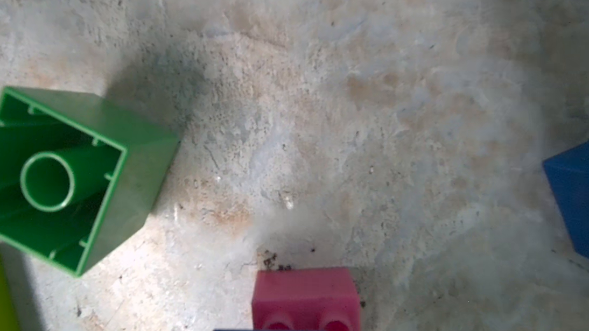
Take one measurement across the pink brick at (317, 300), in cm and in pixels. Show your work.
True span ≈ 3.2 cm
Edges: (253, 291), (361, 307)
Apparent span = √((361 − 253)² + (307 − 291)²) = 109 px
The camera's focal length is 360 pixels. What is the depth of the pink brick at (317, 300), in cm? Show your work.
Distance = focal length × true span ÷ apparent span = 360 × 3.2 ÷ 109 = 10.6 cm
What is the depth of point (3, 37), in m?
0.12
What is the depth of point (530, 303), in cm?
12.3
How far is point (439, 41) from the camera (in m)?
0.12
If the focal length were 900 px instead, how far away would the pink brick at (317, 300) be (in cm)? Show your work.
Distance = focal length × true span ÷ apparent span = 900 × 3.2 ÷ 109 = 26.4 cm
